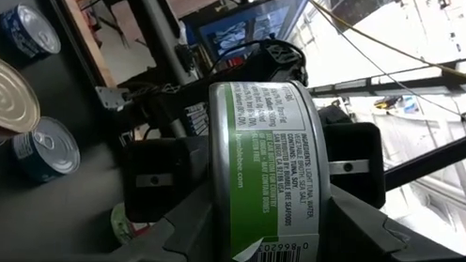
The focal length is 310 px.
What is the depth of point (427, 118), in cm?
364.8
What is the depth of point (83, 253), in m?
0.422
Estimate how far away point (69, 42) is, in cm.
62.2
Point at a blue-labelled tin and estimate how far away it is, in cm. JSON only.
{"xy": [44, 148], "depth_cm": 39.2}
